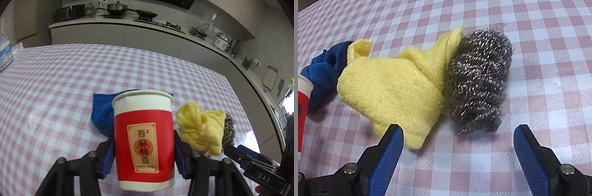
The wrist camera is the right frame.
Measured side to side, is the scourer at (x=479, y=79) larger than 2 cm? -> yes
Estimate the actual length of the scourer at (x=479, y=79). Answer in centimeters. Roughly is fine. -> 8 cm
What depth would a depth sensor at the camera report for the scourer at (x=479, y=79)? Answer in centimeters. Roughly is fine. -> 13 cm
